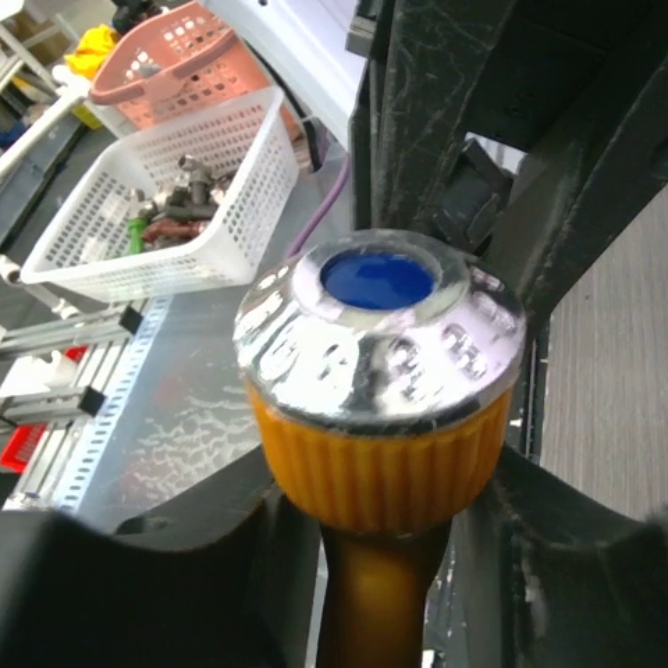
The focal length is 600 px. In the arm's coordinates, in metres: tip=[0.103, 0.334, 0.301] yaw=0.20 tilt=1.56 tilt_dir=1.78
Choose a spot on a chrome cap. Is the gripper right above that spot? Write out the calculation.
Chrome cap: pixel (377, 327)
Going straight down, the gripper lands at: (582, 651)
Error right in the image ~ 0.027 m (measured parallel to the ground, though from here the point appears left of the landing spot)
Error up in the image ~ -0.031 m (measured parallel to the ground, though from here the point appears above the landing spot)
Image right, in the arm's axes = (cos(yaw), sin(yaw)) = (cos(0.20), sin(0.20)) = (0.980, 0.199)
Image up, in the arm's axes = (-sin(yaw), cos(yaw)) = (-0.199, 0.980)
Move = error right * image right + error up * image up = 0.027 * (0.980, 0.199) + (-0.031) * (-0.199, 0.980) = (0.033, -0.025) m
Target = tip + move = (0.103, 0.334) + (0.033, -0.025) = (0.136, 0.309) m
Length of the move = sqrt(0.033**2 + (-0.025)**2) = 0.041 m
Lined up (within 0.02 m)? 0.041 >= 0.02, so no
